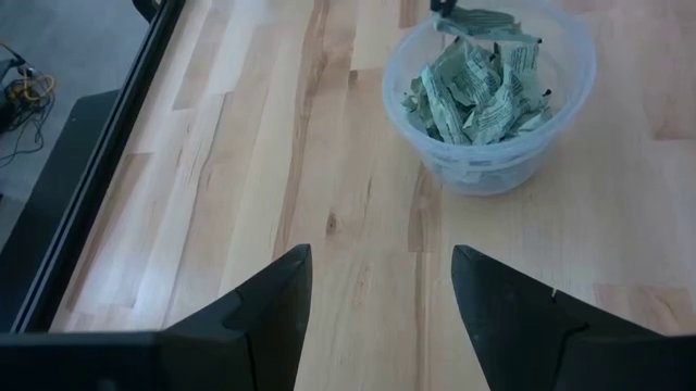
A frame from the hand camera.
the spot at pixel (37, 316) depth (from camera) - 32.2 centimetres.
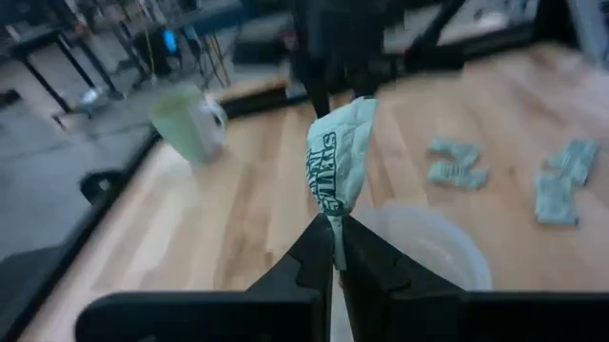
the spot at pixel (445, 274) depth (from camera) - 25.1 centimetres.
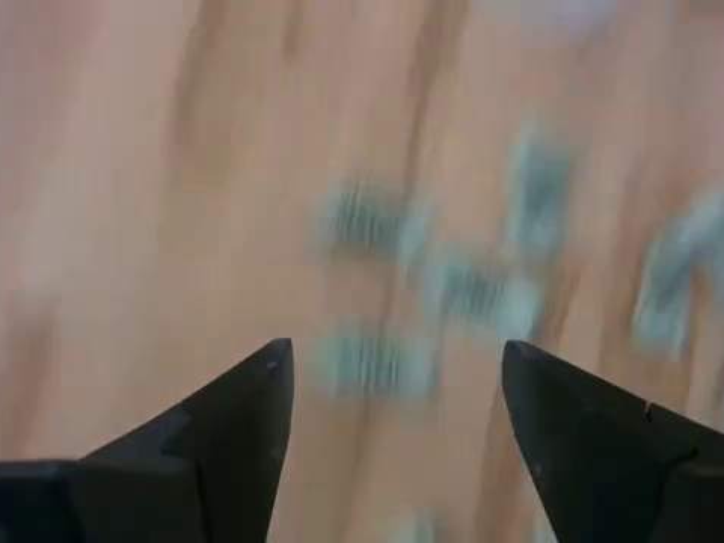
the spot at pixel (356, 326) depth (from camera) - 21.4 centimetres.
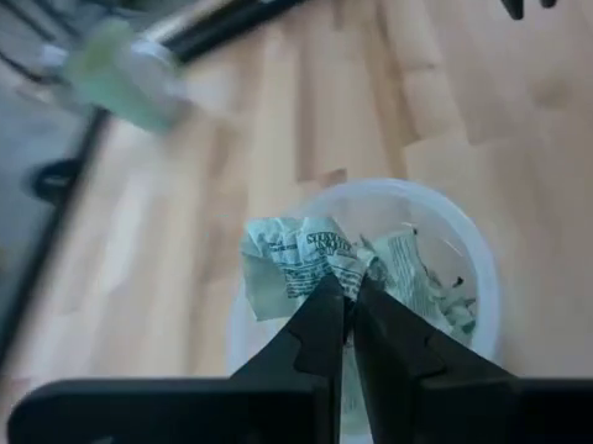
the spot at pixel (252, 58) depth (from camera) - 47.3 centimetres.
